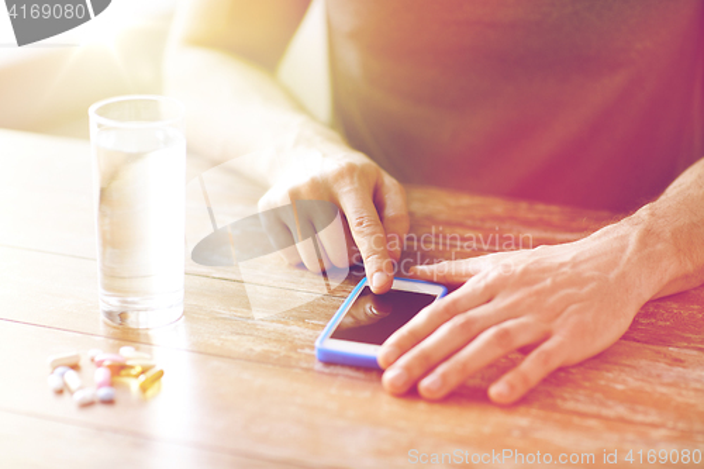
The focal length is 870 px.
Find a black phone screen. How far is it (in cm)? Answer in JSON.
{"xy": [379, 314], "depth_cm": 56.3}
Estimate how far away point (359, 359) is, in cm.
51.9
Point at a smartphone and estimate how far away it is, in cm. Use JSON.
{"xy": [372, 320], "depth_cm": 55.6}
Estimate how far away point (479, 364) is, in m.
0.507
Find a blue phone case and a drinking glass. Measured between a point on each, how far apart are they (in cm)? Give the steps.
Blue phone case: pixel (348, 355), depth ≈ 51.9 cm
Drinking glass: pixel (140, 209), depth ≈ 51.6 cm
Gap in the image plane ≈ 15.2 cm
Depth gap = 51.9 - 51.6 = 0.3 cm
Straight-line distance = √(gap in the image plane² + depth gap²) = √(15.2² + 0.3²) = 15.2 cm
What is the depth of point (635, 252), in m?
0.603
